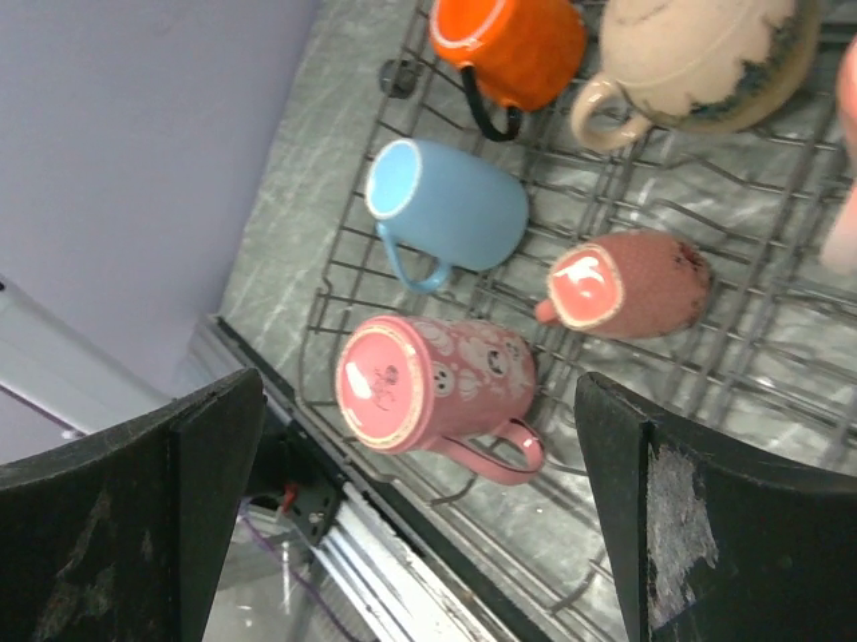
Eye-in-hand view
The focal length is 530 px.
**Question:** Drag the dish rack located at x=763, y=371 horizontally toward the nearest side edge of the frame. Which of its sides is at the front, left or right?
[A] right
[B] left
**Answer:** [A] right

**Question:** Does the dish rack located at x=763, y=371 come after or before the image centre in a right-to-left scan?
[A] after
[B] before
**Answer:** [B] before

